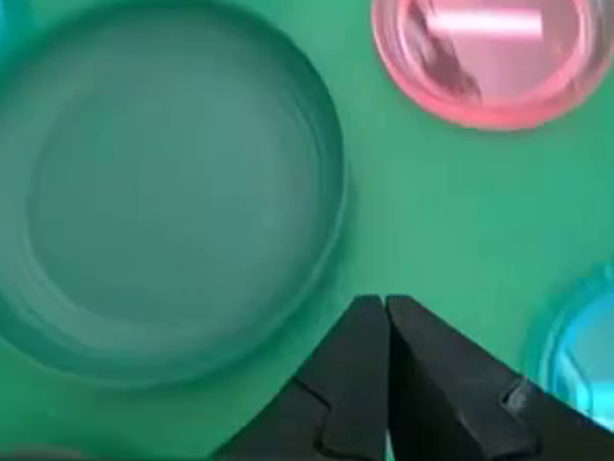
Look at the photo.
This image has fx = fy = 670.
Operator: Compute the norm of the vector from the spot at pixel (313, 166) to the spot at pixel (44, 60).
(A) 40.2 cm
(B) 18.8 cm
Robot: (B)
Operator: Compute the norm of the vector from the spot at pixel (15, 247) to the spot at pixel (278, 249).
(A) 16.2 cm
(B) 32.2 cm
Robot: (A)
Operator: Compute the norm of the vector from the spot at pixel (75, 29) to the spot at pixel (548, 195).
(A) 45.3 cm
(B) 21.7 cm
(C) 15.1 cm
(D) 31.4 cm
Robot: (D)
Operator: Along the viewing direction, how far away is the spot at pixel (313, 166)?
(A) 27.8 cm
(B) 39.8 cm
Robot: (B)
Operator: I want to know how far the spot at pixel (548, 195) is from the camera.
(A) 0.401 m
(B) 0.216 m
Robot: (A)
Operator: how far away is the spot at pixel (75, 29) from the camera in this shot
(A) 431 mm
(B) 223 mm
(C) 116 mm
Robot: (A)
